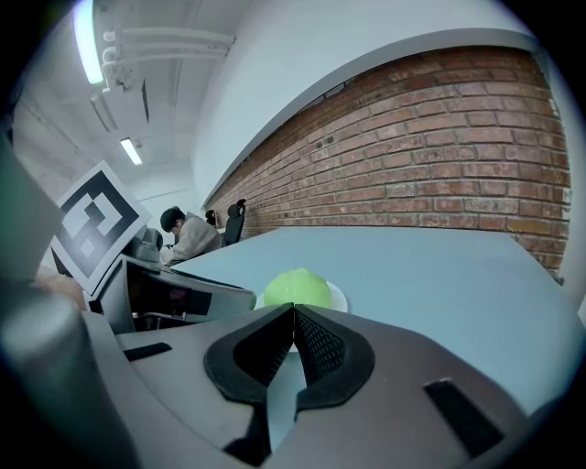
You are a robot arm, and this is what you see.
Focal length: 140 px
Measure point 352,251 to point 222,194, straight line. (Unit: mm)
Somewhere around 2267mm.
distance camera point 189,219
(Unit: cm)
Roughly 94.7cm.
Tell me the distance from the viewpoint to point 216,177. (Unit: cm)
It's roughly 159.5cm from the lens.
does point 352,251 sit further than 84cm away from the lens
No.
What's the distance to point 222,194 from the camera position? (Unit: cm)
It's about 206.6cm away.
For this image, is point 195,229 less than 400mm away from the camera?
No.
